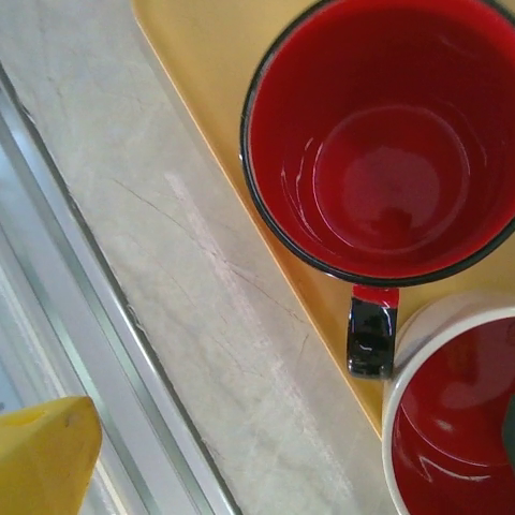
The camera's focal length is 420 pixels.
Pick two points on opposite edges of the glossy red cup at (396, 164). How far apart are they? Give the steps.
Real size ≈ 8.6 cm
Endpoints: (266, 53), (495, 248)
Size in pixels = √((495 - 266)² + (248 - 53)²) = 301 px
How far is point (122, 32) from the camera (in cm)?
23.5
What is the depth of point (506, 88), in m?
0.124
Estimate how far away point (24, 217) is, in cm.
25.1
